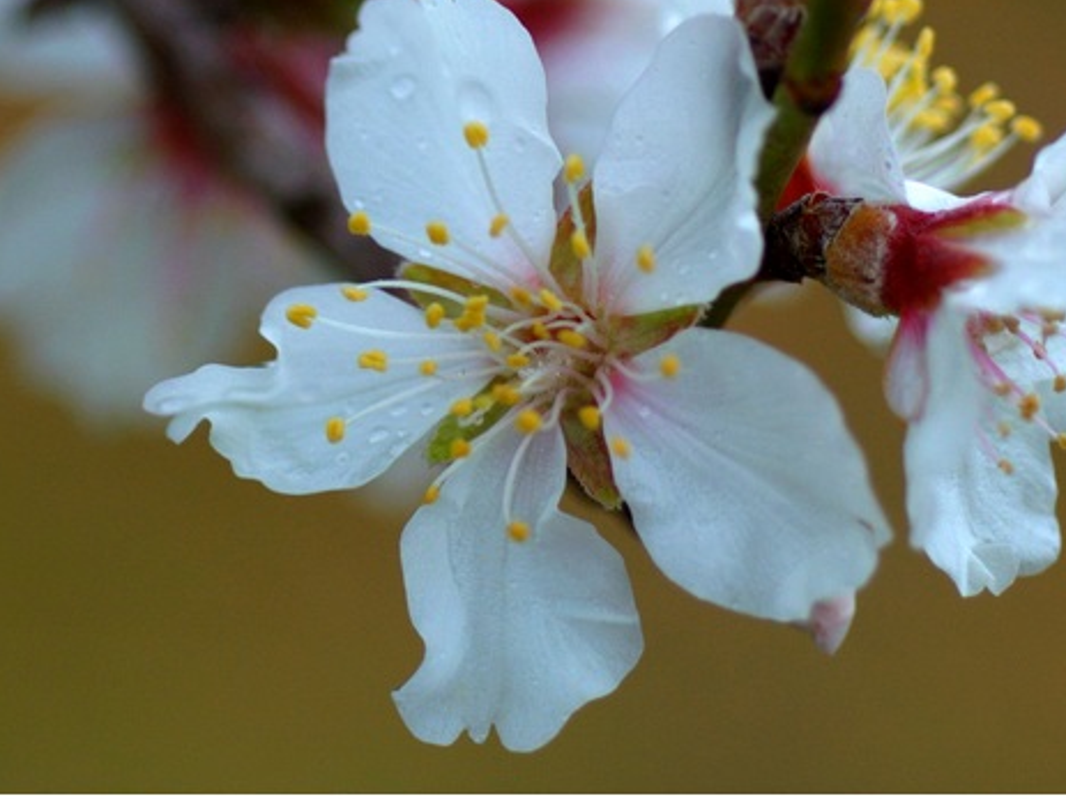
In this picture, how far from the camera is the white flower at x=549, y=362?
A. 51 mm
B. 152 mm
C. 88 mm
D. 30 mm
B.
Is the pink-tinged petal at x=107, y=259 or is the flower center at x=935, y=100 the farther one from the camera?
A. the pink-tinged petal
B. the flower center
A.
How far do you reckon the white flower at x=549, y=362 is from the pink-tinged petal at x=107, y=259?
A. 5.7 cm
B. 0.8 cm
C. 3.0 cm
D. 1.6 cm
A.
